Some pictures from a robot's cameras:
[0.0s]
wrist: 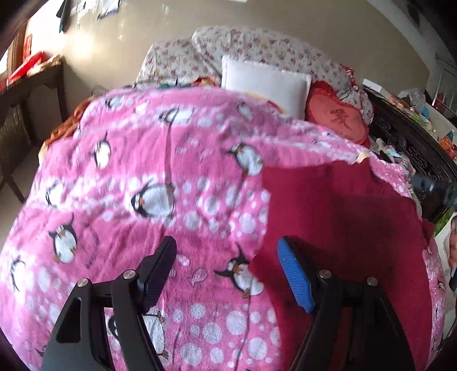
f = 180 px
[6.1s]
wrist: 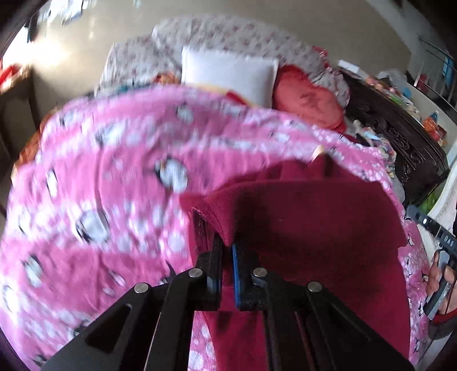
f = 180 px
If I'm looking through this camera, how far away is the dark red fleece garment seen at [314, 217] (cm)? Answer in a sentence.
The dark red fleece garment seen at [314, 217] has a depth from the camera of 13.4 centimeters.
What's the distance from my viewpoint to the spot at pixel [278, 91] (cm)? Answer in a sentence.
Measured from the camera, the spot at pixel [278, 91] is 66.4 centimeters away.
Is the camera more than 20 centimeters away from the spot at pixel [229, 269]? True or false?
false
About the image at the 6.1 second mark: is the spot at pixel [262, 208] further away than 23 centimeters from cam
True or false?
false
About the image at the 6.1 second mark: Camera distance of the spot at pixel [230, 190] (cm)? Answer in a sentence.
From where the picture was taken, the spot at pixel [230, 190] is about 12.4 centimeters away.
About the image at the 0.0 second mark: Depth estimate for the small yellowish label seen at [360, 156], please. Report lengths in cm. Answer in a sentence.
The image puts the small yellowish label seen at [360, 156] at a depth of 22.2 centimeters.
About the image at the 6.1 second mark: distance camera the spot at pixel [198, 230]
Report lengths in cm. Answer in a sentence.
The spot at pixel [198, 230] lies at roughly 11.7 centimeters from the camera.
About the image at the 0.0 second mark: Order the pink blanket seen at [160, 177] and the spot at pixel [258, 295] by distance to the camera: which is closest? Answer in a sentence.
Weighing the pink blanket seen at [160, 177] against the spot at pixel [258, 295] for camera distance, the nearer is the spot at pixel [258, 295].
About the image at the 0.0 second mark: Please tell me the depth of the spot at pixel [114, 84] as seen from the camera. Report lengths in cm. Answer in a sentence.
In camera coordinates, the spot at pixel [114, 84] has a depth of 89.2 centimeters.
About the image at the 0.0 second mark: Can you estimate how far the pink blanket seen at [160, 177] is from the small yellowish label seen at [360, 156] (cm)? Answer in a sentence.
A straight line from the small yellowish label seen at [360, 156] to the pink blanket seen at [160, 177] would be 29.5 centimeters long.
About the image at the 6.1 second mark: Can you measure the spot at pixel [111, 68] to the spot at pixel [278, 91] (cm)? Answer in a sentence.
Between the spot at pixel [111, 68] and the spot at pixel [278, 91], the distance is 76.8 centimeters.
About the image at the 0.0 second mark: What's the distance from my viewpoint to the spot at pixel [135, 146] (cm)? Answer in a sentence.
The spot at pixel [135, 146] appears at a camera distance of 18.3 centimeters.
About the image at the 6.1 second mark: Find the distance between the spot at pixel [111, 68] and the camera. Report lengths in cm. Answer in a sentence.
In camera coordinates, the spot at pixel [111, 68] has a depth of 51.2 centimeters.
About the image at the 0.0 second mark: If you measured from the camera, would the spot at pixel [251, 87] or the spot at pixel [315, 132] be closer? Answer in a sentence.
Of the spot at pixel [251, 87] and the spot at pixel [315, 132], nearest the camera position is the spot at pixel [315, 132].
